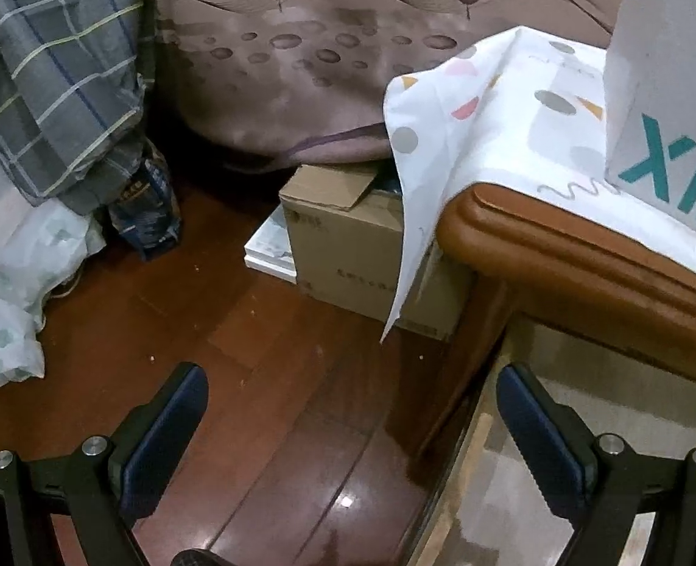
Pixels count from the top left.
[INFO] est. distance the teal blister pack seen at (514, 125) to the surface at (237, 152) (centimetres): Not in this picture
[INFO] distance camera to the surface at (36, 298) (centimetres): 64.5
